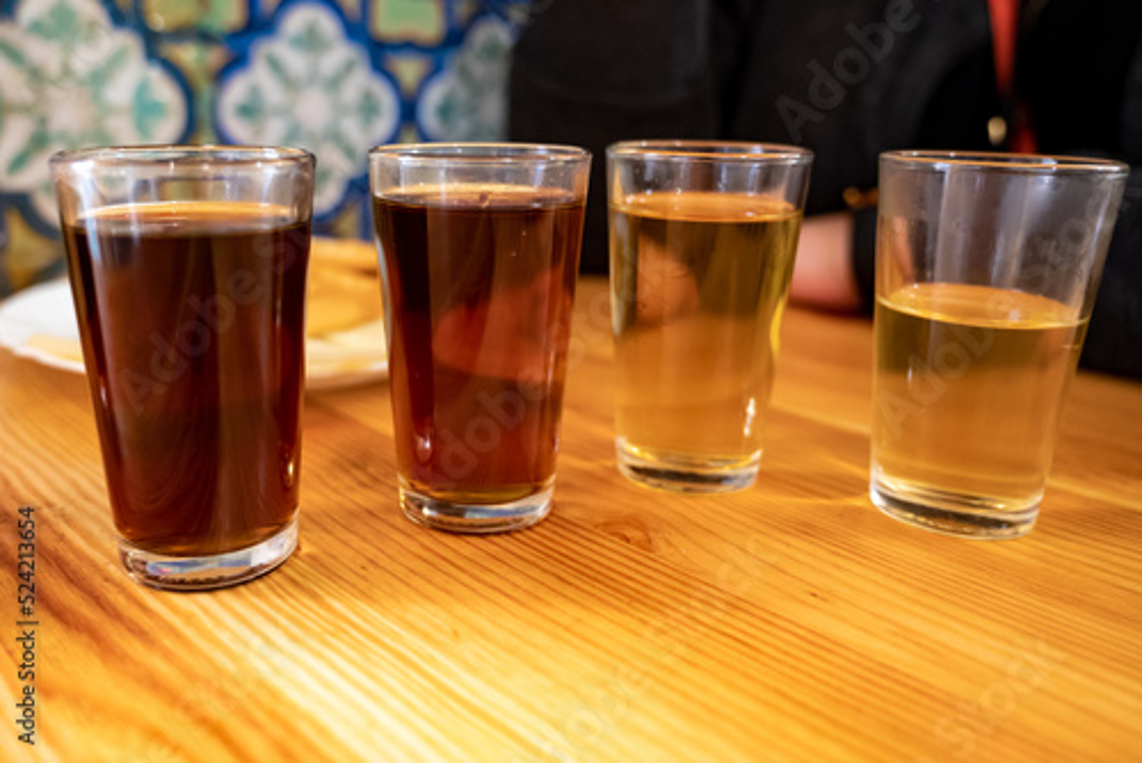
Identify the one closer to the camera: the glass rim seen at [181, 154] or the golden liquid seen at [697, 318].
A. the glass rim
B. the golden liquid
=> A. the glass rim
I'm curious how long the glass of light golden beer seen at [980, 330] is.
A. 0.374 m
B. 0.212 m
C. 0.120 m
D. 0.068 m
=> C. 0.120 m
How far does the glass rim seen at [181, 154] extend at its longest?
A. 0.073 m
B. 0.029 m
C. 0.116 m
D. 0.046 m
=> A. 0.073 m
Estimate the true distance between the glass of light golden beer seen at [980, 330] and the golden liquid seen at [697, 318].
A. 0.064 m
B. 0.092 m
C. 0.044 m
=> B. 0.092 m
